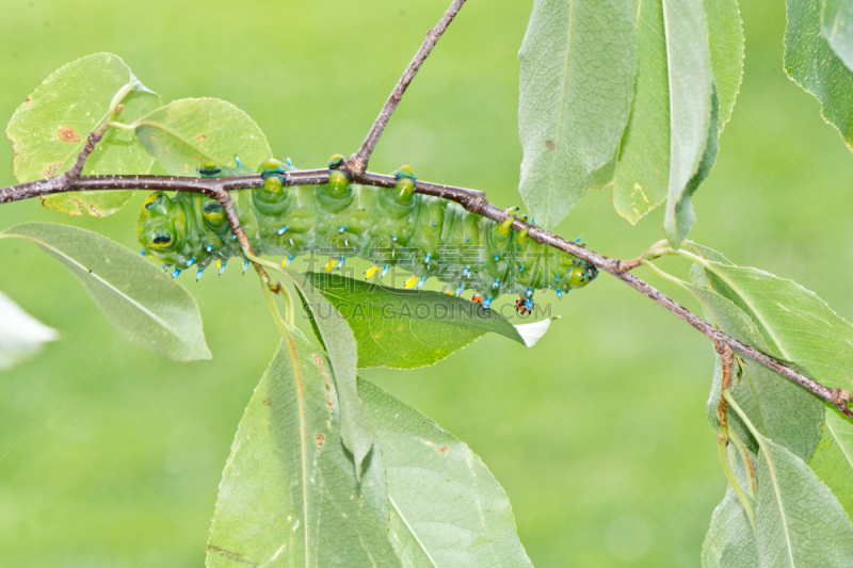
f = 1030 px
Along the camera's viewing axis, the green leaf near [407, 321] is 199mm out.
